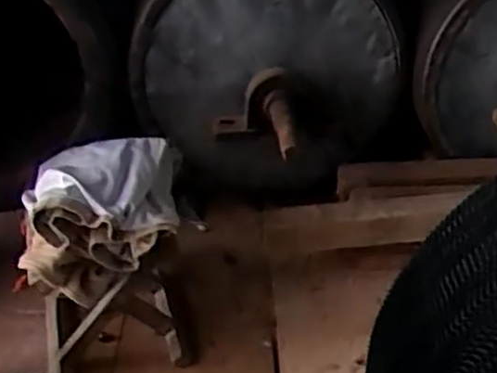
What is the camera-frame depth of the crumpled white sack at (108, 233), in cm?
108.7
